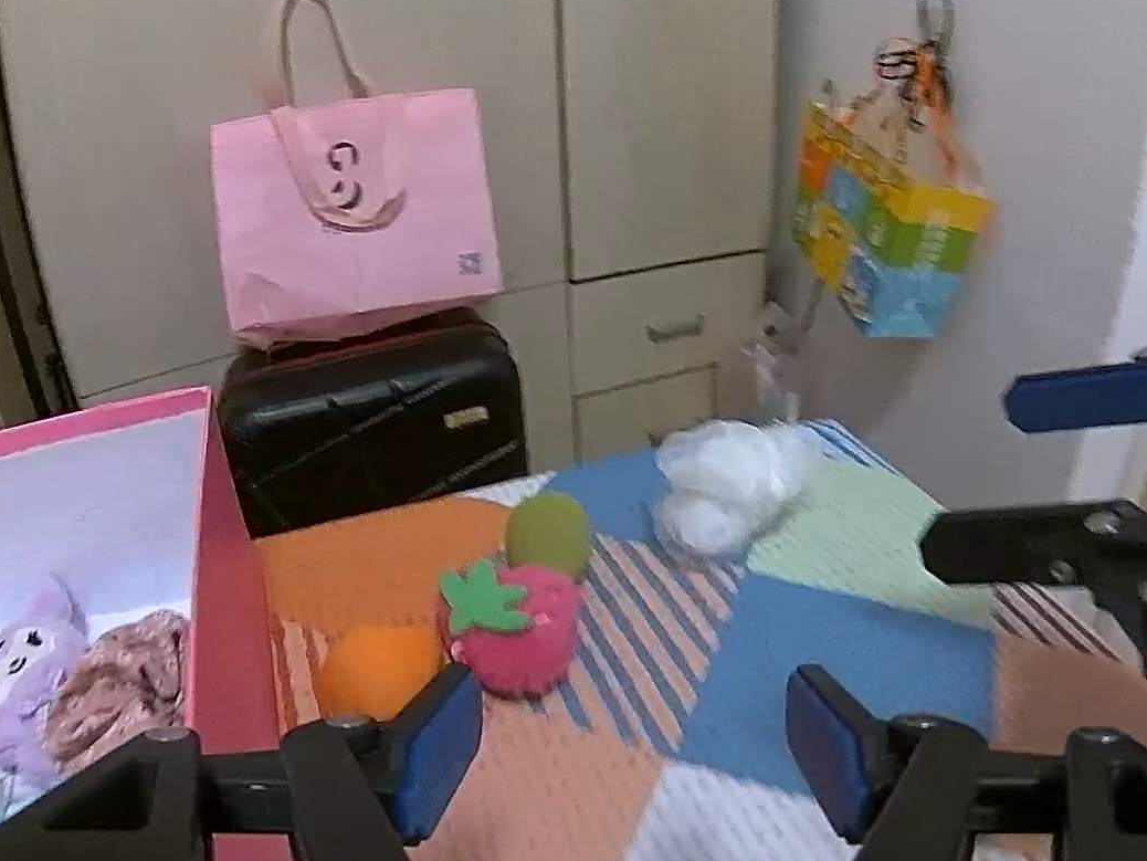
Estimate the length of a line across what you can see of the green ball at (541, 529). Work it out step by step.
Actual size ≈ 3.9 cm
Edges: (508, 522), (592, 542)
Size in pixels = √((592 − 508)² + (542 − 522)²) = 86 px
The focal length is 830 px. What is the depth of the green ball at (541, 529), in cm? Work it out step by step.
Depth = focal length × actual size ÷ size in pixels = 830 × 3.9 ÷ 86 = 37.6 cm
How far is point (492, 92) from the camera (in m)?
0.95
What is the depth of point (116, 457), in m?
0.31
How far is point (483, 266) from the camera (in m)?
0.90
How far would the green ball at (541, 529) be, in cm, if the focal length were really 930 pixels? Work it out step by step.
Depth = focal length × actual size ÷ size in pixels = 930 × 3.9 ÷ 86 = 42.2 cm
